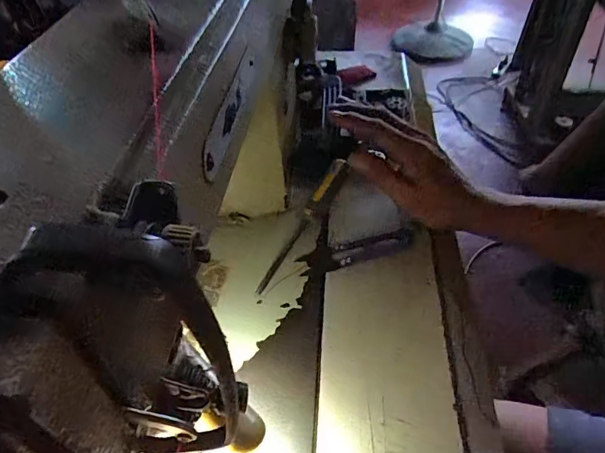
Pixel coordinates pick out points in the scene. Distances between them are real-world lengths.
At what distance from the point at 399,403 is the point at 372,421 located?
24mm

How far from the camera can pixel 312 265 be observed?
381mm

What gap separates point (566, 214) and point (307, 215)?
234 millimetres

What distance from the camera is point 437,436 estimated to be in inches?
11.16

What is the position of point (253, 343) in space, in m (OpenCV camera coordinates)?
(-0.037, 0.087, 0.332)

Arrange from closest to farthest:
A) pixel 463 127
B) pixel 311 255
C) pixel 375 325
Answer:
pixel 375 325
pixel 311 255
pixel 463 127

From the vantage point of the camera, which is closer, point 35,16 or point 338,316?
point 338,316

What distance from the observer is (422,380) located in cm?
31.3

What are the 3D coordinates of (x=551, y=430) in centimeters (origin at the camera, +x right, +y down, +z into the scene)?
(24.2, 19.8, 43.3)

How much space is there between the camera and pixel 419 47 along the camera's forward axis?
8.047 ft

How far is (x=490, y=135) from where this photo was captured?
1.922m

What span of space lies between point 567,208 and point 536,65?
1.818m

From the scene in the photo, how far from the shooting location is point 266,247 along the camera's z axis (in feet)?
1.305

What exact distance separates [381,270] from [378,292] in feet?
0.076

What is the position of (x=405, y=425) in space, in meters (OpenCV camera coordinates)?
(0.066, 0.129, 0.288)

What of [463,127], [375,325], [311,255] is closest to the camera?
[375,325]

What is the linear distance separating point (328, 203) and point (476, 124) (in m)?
1.784

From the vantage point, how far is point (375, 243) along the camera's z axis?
15.58 inches

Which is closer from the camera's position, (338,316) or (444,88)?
(338,316)

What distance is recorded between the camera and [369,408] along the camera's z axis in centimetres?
29.5

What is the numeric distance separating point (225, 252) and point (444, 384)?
0.675 feet

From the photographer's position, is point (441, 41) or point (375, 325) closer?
point (375, 325)

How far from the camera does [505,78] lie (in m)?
2.233
